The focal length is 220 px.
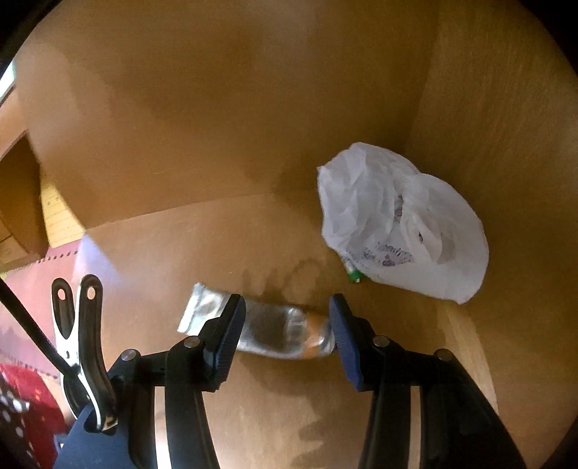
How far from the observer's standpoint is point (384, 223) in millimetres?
135

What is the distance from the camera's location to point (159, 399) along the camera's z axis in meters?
0.097

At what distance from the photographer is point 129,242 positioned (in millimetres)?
172

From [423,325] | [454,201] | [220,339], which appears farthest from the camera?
[423,325]

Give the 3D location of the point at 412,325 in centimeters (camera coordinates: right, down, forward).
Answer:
(9.1, 6.2, 13.9)

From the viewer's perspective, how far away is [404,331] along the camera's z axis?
5.38 inches

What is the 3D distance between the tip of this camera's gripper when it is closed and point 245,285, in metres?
0.043

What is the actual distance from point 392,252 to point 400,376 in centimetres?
8.6

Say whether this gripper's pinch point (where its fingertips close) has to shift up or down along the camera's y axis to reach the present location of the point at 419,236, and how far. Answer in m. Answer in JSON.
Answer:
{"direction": "up", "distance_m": 0.040}

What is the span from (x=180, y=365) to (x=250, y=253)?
11.6cm

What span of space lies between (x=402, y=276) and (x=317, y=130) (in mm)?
129

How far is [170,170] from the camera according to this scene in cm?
16.0

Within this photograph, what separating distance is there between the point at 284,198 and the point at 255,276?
86mm

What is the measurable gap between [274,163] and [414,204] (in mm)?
118

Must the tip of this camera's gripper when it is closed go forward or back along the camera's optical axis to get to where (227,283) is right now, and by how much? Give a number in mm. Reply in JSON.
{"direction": "forward", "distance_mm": 27}

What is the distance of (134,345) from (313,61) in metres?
0.240

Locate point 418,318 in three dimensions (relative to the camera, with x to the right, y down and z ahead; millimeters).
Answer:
(99, 58, 143)

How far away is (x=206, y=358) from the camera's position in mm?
71

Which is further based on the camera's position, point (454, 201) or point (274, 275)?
point (274, 275)

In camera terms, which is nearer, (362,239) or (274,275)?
(362,239)

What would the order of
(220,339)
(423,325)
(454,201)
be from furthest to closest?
(423,325) → (454,201) → (220,339)

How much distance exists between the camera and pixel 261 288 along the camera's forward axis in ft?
0.509

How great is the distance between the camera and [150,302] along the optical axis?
142 millimetres

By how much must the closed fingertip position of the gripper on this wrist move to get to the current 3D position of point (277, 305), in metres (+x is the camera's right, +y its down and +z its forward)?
(-0.009, 0.006, 0.019)

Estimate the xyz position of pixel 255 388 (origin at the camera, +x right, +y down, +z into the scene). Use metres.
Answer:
(-0.021, 0.089, 0.114)

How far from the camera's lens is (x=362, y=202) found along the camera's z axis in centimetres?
14.0

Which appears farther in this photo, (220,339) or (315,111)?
(315,111)
